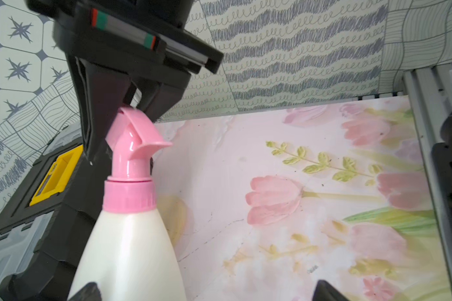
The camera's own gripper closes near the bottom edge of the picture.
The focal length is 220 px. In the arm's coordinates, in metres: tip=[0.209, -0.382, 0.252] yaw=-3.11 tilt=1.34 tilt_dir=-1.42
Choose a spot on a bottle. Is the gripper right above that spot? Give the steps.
Bottle: pixel (129, 261)
Spot straight below the gripper: below the image
Offset right in the image ≈ -0.044 m
Offset up in the image ≈ 0.020 m
Image right, in the arm's axes = (cos(yaw), sin(yaw)) = (cos(-3.11), sin(-3.11)) = (-1.000, -0.032)
Image up, in the arm's axes = (-sin(yaw), cos(yaw)) = (0.032, -1.000)
Move = offset right × image right + offset up × image up = -0.044 × (-1.000, -0.032) + 0.020 × (0.032, -1.000) = (0.045, -0.019) m
Target = tip + move = (0.209, -0.382) + (0.045, -0.019) = (0.254, -0.401) m
Distance to move = √(0.045² + (-0.019)²) = 0.049 m
Lined up (within 0.02 m)? 0.049 ≥ 0.02, so no
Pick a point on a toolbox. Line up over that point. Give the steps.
Toolbox: pixel (18, 271)
Spot straight below the gripper: below the image
Offset right in the image ≈ -0.258 m
Offset up in the image ≈ 0.076 m
Image right, in the arm's axes = (cos(yaw), sin(yaw)) = (cos(-3.11), sin(-3.11)) = (-1.000, -0.032)
Image up, in the arm's axes = (-sin(yaw), cos(yaw)) = (0.032, -1.000)
Move = offset right × image right + offset up × image up = -0.258 × (-1.000, -0.032) + 0.076 × (0.032, -1.000) = (0.260, -0.068) m
Target = tip + move = (0.209, -0.382) + (0.260, -0.068) = (0.469, -0.450) m
Distance to move = √(0.260² + (-0.068)²) = 0.269 m
Lined up already (within 0.02 m)? 0.269 ≥ 0.02, so no
